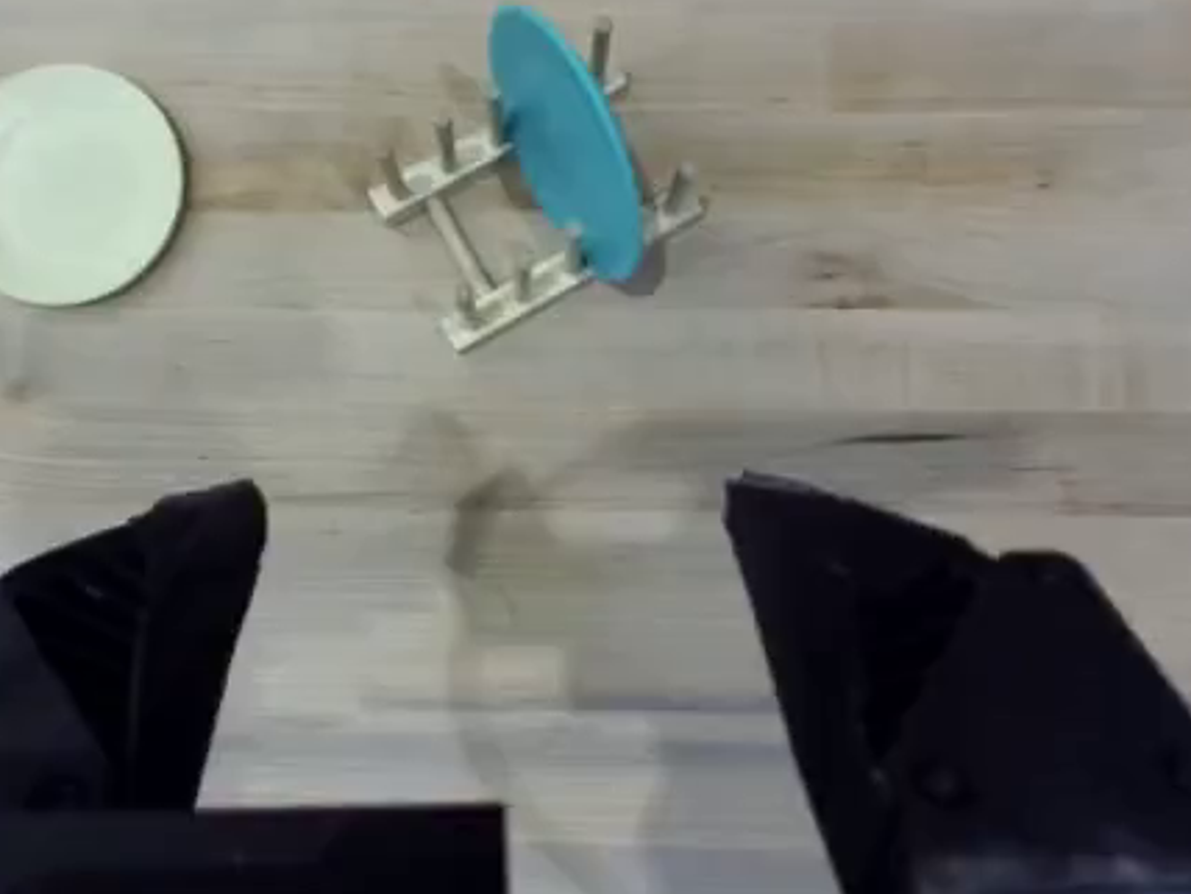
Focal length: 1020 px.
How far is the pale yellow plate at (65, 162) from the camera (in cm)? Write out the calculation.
True span ≈ 11.4 cm
Opposite edges: (62, 65), (62, 304)
Apparent span = 304 - 65 = 239 px
Depth = focal length × true span / apparent span = 1020 × 11.4 / 239 = 48.7 cm
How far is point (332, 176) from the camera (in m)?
0.474
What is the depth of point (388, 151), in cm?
43.7
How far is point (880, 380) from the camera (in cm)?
45.3
